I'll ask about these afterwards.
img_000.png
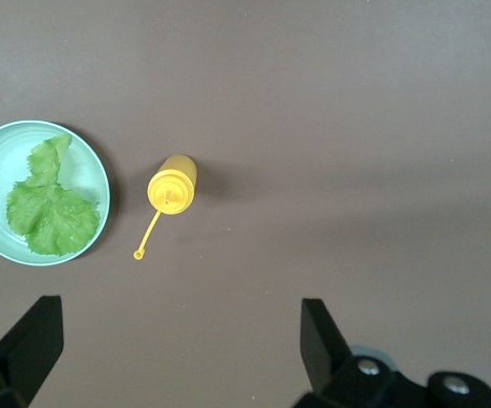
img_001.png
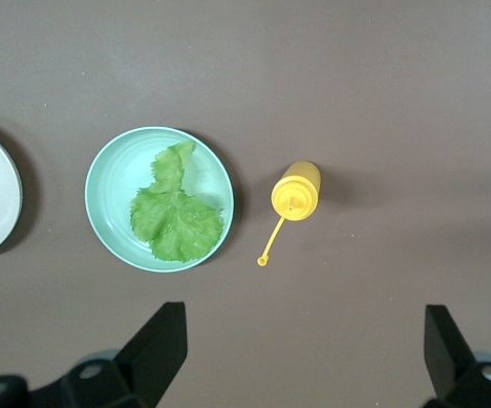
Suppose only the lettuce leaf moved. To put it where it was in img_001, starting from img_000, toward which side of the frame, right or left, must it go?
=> right
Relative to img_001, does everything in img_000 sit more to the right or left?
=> left
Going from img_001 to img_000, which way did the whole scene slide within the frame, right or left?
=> left
